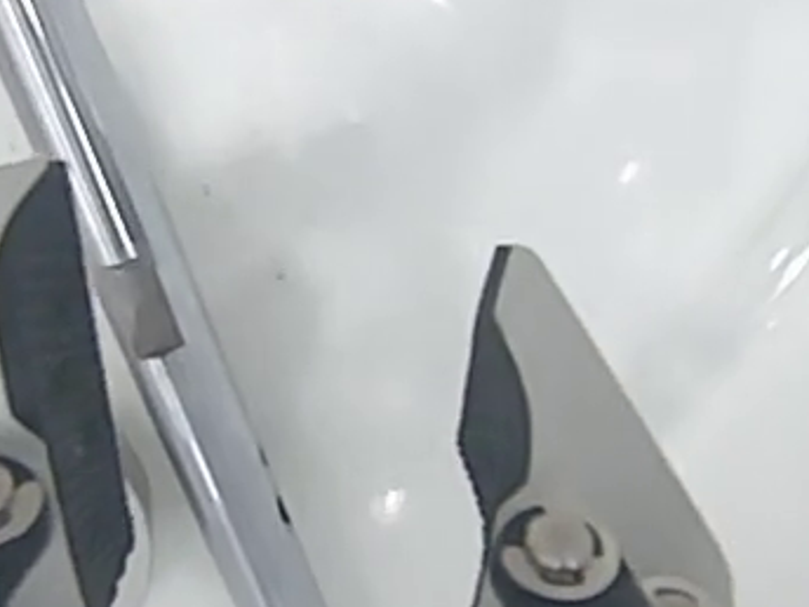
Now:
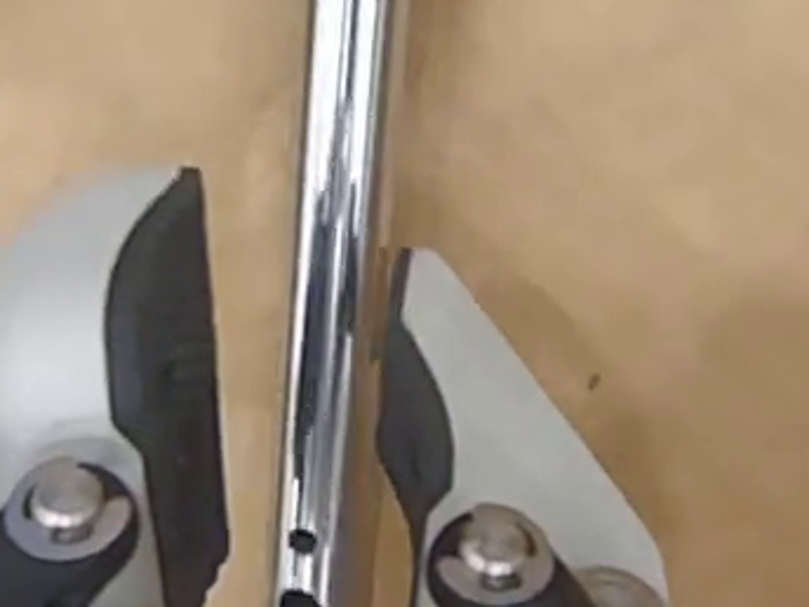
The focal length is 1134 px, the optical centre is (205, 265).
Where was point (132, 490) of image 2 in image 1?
on the gripper
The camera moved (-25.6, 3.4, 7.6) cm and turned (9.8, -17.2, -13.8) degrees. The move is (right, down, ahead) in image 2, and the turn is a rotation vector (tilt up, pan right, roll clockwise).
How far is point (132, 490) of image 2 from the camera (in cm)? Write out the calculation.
Same point in image 1: it moves with the camera, so can't triangulate
Estimated depth ≈ 9.7 cm
